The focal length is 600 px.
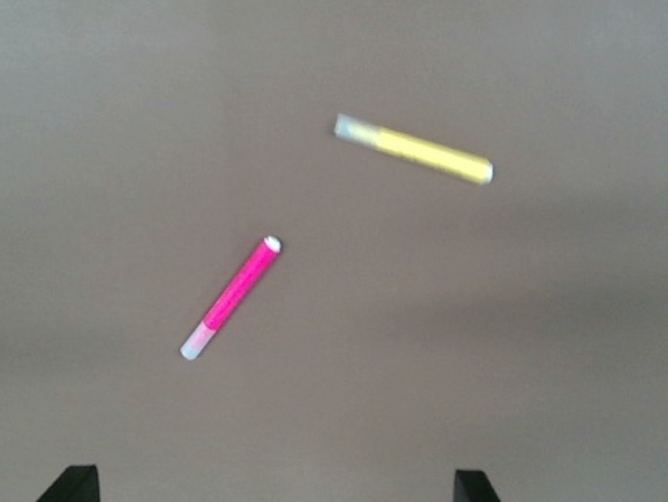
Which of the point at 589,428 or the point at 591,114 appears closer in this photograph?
the point at 591,114

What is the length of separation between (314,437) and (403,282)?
17.2 cm

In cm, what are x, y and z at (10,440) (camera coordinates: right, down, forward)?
(-30.6, 17.9, 55.5)

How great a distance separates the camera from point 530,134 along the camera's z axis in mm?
493

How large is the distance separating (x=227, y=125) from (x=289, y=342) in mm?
195

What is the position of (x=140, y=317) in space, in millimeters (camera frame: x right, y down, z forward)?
(-171, 59, 526)

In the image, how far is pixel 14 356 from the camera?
532 millimetres

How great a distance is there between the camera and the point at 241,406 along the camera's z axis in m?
0.55

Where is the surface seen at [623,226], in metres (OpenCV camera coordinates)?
(0.247, -0.021, 0.516)

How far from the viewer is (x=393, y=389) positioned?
0.55 m

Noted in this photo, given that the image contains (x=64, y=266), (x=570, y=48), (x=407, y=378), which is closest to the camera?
(x=570, y=48)

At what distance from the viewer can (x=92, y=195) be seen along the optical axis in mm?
496

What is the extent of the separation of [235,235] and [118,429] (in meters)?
0.22

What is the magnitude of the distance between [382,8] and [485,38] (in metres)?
0.08

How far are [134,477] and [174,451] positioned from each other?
0.05 m

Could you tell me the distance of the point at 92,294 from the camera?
51.9 centimetres

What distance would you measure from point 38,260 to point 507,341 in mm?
417

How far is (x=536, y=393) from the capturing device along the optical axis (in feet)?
1.82

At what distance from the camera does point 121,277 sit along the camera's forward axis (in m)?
0.52

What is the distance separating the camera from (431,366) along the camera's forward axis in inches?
21.46

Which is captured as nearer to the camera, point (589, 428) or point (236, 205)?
point (236, 205)

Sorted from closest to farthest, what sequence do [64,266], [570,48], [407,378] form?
1. [570,48]
2. [64,266]
3. [407,378]
